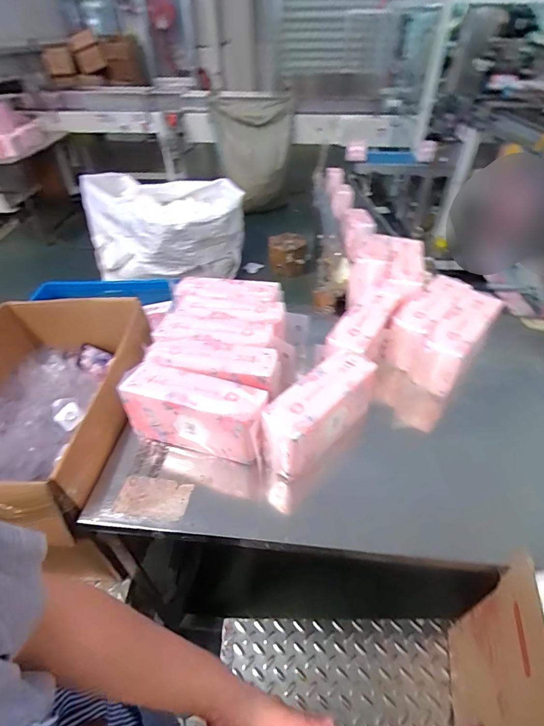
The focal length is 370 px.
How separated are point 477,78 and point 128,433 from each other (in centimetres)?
249.7

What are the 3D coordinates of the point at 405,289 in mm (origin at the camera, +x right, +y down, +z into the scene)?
(325, -176, 914)

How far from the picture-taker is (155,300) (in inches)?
71.45

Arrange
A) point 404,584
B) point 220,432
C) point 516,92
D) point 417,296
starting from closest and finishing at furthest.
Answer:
point 220,432 → point 417,296 → point 404,584 → point 516,92

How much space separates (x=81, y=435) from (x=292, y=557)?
78.1 centimetres

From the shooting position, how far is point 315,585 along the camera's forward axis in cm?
110.0

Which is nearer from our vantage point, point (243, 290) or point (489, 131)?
point (243, 290)

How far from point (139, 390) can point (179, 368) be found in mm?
89

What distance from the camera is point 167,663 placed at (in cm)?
35.7

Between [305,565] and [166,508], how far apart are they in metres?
0.670

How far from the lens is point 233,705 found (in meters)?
0.359

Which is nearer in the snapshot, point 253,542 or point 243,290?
point 253,542

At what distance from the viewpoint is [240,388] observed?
0.694m

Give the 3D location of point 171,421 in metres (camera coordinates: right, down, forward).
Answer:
(-0.192, 0.114, 0.711)

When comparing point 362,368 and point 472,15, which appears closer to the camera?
point 362,368

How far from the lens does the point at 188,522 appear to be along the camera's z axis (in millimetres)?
629

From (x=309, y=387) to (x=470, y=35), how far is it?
2.481 m

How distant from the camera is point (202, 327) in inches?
33.46

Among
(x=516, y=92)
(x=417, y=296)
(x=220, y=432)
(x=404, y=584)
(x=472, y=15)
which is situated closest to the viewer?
(x=220, y=432)

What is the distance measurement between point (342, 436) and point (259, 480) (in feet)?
0.622

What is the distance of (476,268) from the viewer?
2.078 meters

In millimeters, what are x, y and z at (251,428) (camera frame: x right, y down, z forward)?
(-35, 114, 645)

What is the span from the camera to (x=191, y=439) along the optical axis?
727 mm
